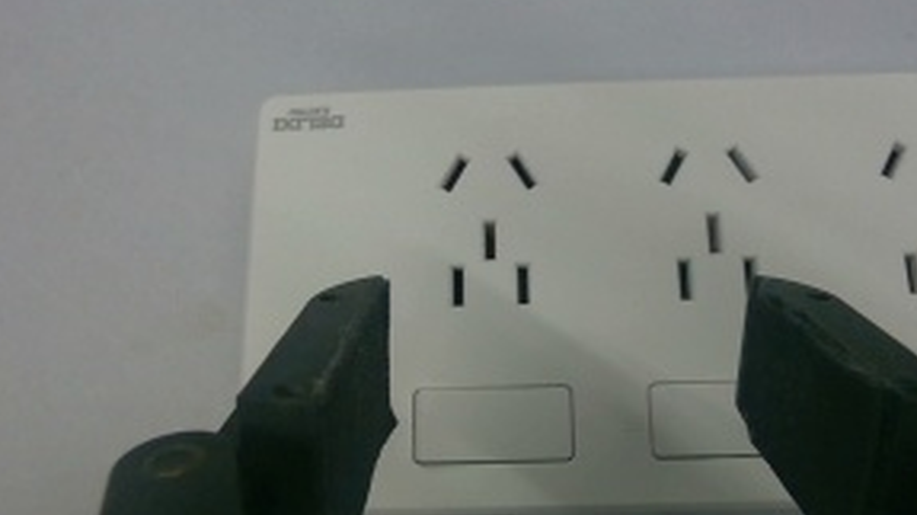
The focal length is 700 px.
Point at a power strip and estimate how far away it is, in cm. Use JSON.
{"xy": [567, 215], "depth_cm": 13.9}
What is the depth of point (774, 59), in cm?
17.1
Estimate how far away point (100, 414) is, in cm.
15.9
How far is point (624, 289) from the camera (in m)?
0.135
